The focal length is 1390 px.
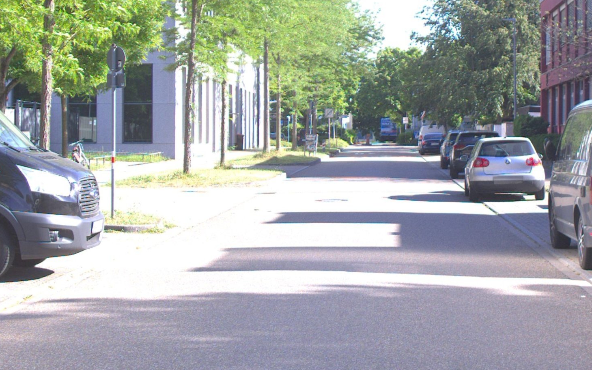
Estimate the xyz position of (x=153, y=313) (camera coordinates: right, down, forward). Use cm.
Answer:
(-120, 107, 1168)

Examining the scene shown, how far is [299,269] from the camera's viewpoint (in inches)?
598

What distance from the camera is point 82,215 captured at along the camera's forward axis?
47.4 ft

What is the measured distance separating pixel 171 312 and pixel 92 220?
300 centimetres

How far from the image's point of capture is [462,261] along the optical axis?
652 inches

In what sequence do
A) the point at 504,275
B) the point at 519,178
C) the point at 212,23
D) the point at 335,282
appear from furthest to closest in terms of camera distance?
the point at 212,23
the point at 519,178
the point at 504,275
the point at 335,282

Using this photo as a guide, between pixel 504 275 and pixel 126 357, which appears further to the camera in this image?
pixel 504 275

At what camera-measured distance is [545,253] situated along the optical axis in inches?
707

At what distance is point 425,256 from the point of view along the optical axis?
17055mm

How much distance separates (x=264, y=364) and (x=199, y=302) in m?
3.32

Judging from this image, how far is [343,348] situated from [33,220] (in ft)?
17.4

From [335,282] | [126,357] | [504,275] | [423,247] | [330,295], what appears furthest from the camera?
[423,247]

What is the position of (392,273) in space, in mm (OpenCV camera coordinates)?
(1029, 939, 14851)

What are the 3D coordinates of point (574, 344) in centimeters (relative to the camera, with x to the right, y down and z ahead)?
(206, 117, 1031)

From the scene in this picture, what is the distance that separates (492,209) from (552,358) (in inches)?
703

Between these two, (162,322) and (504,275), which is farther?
(504,275)

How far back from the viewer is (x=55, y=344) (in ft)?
33.1

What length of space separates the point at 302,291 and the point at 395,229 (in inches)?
325

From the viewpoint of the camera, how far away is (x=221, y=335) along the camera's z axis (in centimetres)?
1043

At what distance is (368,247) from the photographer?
1800 centimetres

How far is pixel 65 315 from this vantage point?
38.4 feet

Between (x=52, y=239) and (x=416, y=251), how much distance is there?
530cm

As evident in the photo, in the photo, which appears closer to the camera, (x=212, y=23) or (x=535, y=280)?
(x=535, y=280)
